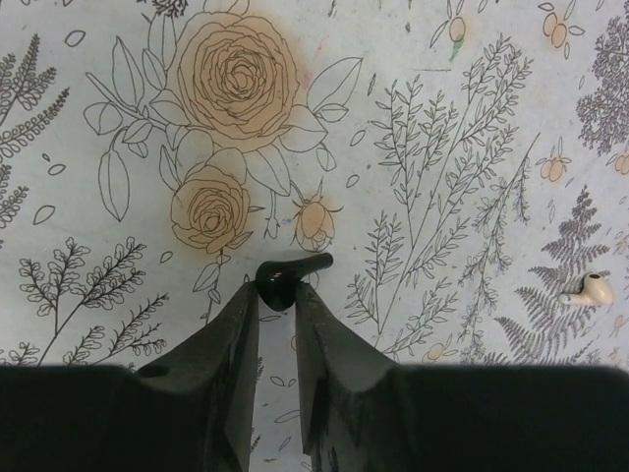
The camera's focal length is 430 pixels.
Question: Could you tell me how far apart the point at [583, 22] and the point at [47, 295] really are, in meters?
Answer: ~0.239 metres

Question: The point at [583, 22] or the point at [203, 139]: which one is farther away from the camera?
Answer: the point at [583, 22]

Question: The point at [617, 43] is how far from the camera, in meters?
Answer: ~0.212 metres

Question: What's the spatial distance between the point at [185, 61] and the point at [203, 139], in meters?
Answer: ~0.023 metres

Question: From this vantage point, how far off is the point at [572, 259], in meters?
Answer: ~0.244 metres

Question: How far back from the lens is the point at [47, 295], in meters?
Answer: ~0.118 metres

